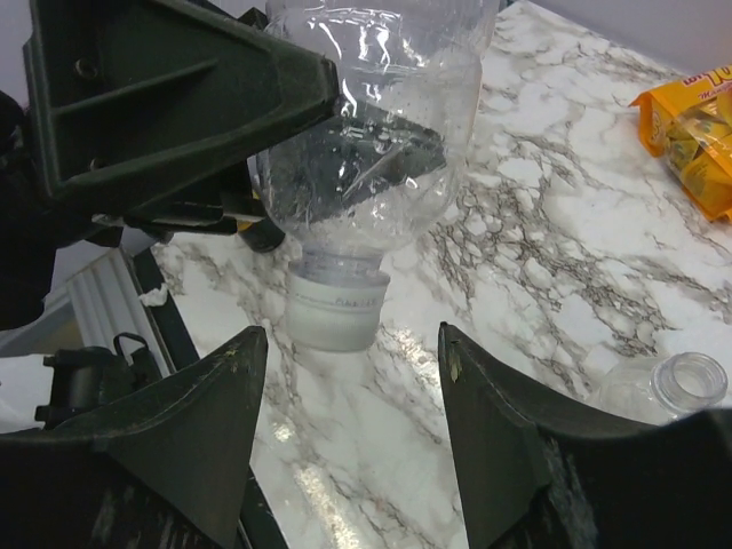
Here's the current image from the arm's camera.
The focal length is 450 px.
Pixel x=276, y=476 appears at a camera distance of 0.450 m.
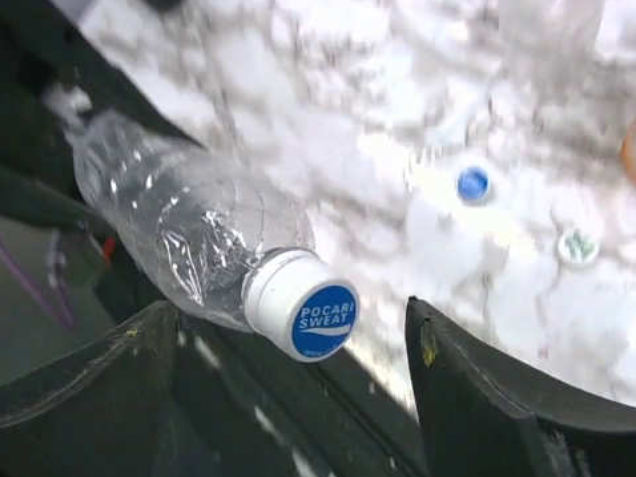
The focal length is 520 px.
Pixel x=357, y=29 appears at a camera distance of 0.525 m.
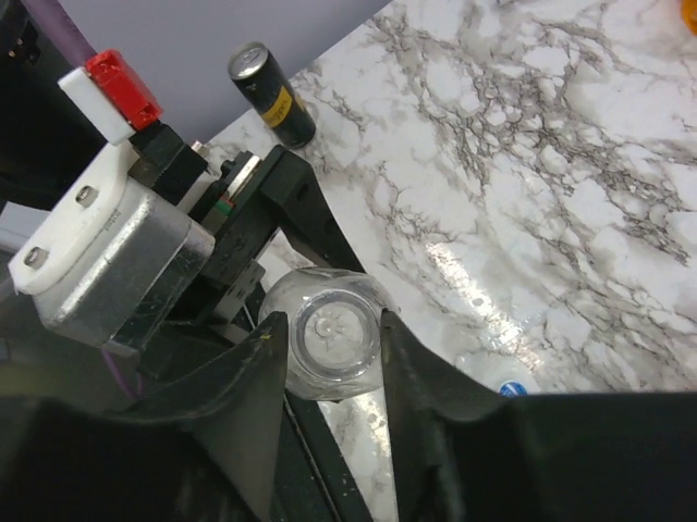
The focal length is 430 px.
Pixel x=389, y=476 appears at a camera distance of 0.415 m.
